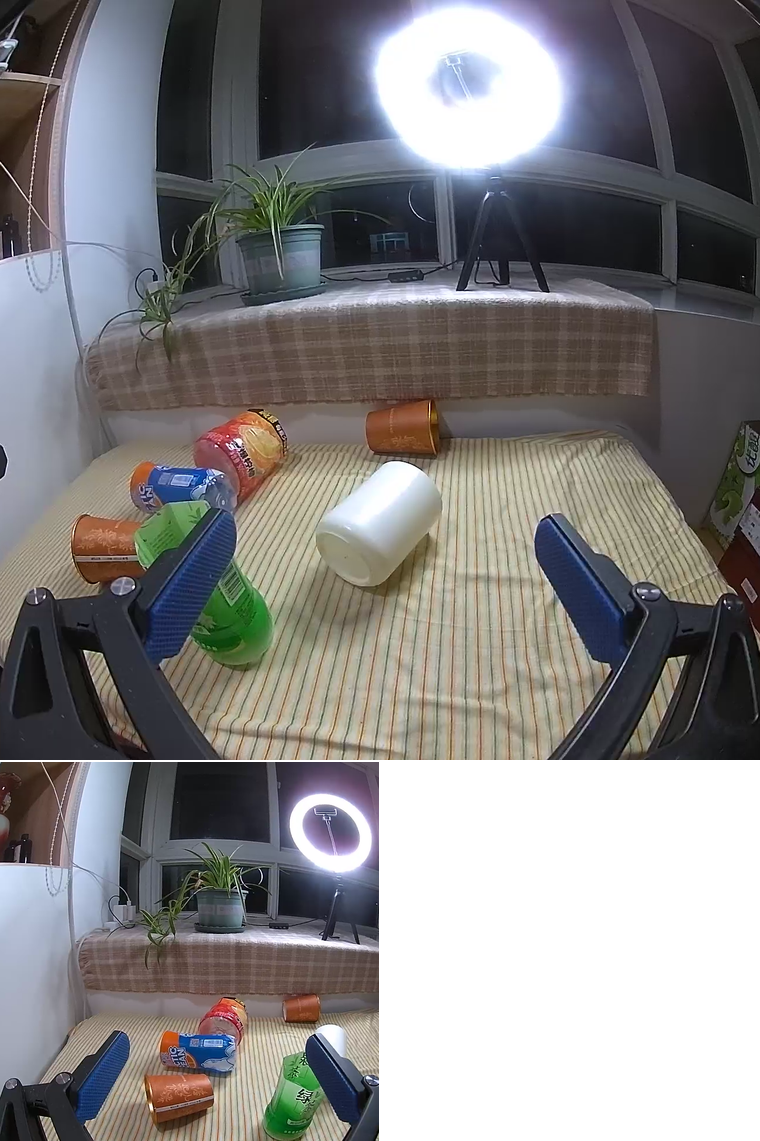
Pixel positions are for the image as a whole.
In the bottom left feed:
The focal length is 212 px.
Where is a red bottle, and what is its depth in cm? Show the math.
Position in the image: (223, 1020)
Endpoints: (206, 1012), (247, 1024)
Apparent span = sqrt((247 - 206)^2 + (1024 - 1012)^2) = 43 px
True span ≈ 8.1 cm
Distance from the camera = focal length * true span / apparent span = 212 * 8.1 / 43 = 39.9 cm
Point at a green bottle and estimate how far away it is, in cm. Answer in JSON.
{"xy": [295, 1096], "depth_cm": 17.7}
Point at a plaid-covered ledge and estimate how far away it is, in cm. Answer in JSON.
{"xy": [239, 966], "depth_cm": 48.7}
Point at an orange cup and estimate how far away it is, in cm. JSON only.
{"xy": [180, 1096], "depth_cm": 23.0}
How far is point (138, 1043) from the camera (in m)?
0.41
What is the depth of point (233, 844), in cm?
104.6
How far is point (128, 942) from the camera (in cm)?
46.7
